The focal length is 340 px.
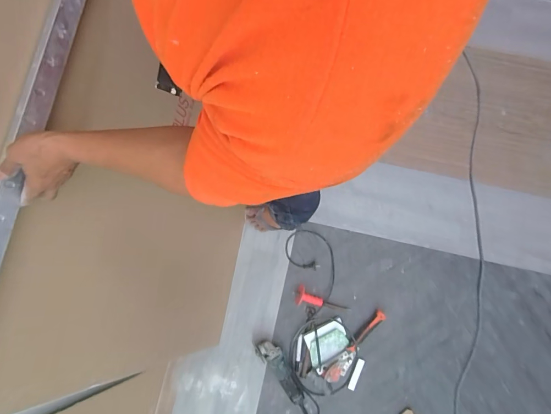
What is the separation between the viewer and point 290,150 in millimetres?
180

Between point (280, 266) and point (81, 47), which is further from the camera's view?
point (280, 266)

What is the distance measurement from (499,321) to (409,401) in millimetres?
476

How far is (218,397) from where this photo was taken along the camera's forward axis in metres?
1.272

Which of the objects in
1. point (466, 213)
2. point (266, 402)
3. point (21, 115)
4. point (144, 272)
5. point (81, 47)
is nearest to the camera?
point (21, 115)

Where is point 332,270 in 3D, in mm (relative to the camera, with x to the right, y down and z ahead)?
(225, 249, 1334)

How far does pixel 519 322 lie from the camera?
1.324 metres

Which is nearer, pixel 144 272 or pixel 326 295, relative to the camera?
pixel 144 272

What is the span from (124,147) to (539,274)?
5.173ft

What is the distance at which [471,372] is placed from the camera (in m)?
1.268

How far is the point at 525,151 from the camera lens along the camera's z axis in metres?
1.540

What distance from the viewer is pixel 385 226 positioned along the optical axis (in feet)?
4.462

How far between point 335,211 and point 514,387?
91.7 cm

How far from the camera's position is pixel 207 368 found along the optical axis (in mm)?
1294

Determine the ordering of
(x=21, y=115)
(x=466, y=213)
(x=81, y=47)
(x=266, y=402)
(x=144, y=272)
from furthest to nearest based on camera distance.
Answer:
(x=466, y=213) > (x=266, y=402) > (x=144, y=272) > (x=81, y=47) > (x=21, y=115)

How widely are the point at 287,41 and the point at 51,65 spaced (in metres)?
0.559

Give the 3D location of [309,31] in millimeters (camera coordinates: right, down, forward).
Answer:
(14, -74, 143)

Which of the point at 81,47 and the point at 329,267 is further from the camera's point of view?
the point at 329,267

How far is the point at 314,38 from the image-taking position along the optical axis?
14.3 centimetres

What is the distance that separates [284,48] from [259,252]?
1.234m

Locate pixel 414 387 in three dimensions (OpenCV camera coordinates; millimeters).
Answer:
(515, 670, 1250)

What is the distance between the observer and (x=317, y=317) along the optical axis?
1.288m

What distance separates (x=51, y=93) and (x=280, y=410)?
1235 mm
